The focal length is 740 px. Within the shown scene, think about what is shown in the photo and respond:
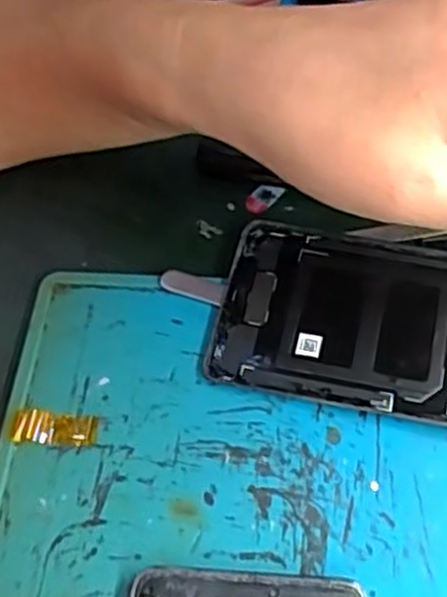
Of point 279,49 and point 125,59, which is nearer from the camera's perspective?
point 279,49

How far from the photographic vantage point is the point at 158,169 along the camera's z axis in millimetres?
321

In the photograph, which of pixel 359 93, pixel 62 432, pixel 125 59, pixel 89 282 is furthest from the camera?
pixel 89 282

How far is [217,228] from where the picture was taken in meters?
0.313

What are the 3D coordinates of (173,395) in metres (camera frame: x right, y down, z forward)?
(-0.017, 0.035, 0.275)

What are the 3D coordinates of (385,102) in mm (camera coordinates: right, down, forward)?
(44, -53, 195)

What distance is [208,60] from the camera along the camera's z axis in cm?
21.6

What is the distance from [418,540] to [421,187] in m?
0.118

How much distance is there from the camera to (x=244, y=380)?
10.73 inches

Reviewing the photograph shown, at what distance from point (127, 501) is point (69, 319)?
0.247ft

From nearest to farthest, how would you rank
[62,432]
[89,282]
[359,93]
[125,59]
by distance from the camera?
[359,93], [125,59], [62,432], [89,282]

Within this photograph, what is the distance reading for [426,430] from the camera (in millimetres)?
258

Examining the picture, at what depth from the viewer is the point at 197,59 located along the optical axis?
21.9cm

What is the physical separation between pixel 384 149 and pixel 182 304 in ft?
0.392

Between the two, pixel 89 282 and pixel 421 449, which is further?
pixel 89 282

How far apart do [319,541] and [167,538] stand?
5.0cm

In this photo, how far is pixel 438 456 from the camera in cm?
25.5

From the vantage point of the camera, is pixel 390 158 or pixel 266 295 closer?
pixel 390 158

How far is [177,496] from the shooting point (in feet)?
0.839

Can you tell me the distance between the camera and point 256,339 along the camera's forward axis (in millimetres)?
281

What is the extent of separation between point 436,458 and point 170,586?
0.322 ft

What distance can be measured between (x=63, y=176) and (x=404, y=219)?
170 millimetres

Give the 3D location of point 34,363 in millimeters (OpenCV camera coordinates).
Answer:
(-68, 24, 283)
